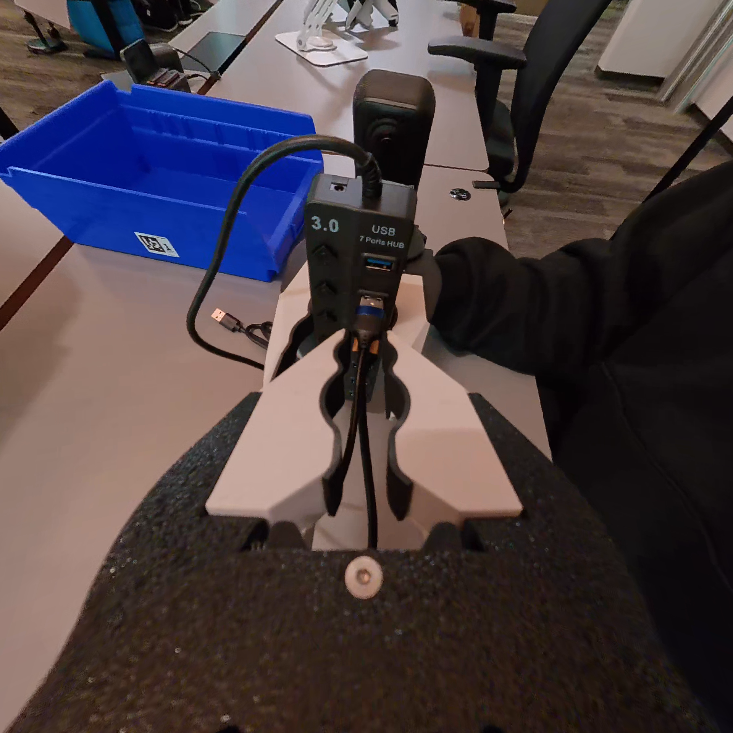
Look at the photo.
[request] What's the z-distance of the spot at x=684, y=10 from the camera in mm?
[reply] 2417
[request] What's the z-distance of the spot at x=8, y=588 from the camera in mm?
[reply] 224
[request] What's the z-distance of the spot at x=562, y=699 from the camera in mm?
[reply] 39
[request] What's the z-distance of the spot at x=304, y=319 from the camera in mm?
[reply] 178
[request] What's the z-distance of the spot at x=553, y=477 from the camera in mm?
[reply] 71
[request] What's the z-distance of the spot at x=471, y=349 from the camera in mm?
[reply] 347
